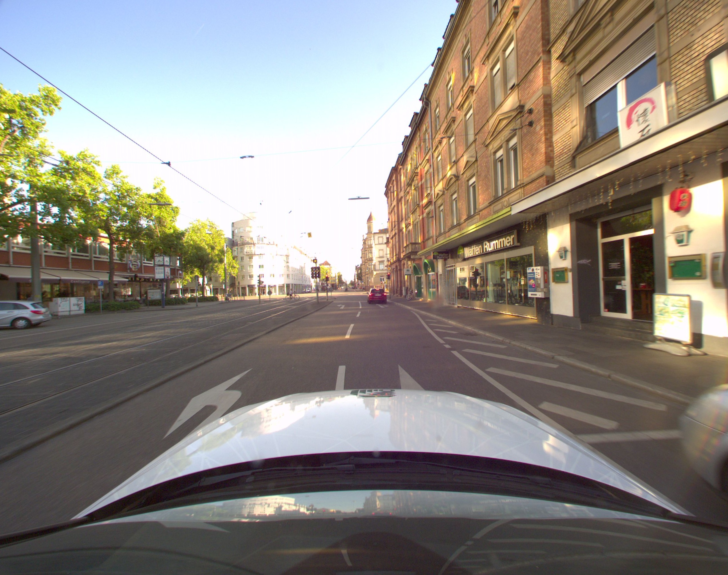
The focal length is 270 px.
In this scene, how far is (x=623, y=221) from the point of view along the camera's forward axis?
8.84 m

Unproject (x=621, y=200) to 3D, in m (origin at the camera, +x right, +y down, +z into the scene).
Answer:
(6.07, -2.02, 6.55)

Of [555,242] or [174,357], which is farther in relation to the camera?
[555,242]

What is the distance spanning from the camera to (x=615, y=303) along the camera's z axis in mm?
7923

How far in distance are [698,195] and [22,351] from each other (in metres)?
16.3

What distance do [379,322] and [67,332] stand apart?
14.4 m

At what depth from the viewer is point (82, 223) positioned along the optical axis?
23644 mm

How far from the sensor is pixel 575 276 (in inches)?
312

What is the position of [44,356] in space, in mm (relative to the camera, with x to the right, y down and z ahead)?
(-8151, 1745, 6833)

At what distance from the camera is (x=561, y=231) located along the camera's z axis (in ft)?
27.7

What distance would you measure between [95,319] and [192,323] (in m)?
13.7

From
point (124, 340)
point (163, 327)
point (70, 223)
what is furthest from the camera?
point (70, 223)

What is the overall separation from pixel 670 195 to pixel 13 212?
31836 millimetres

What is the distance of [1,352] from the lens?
7.63m

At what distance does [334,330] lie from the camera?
387 inches

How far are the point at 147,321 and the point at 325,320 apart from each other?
454 inches

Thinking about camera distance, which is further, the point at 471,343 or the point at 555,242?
the point at 555,242

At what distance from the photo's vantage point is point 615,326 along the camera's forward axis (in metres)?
7.03

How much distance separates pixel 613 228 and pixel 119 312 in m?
35.0

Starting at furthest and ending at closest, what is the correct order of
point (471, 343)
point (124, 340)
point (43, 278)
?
point (43, 278), point (124, 340), point (471, 343)

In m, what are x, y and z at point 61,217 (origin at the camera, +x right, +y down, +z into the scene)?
(-20.60, -4.52, 18.27)

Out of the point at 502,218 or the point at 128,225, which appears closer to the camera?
the point at 502,218

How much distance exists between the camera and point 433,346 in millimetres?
6791
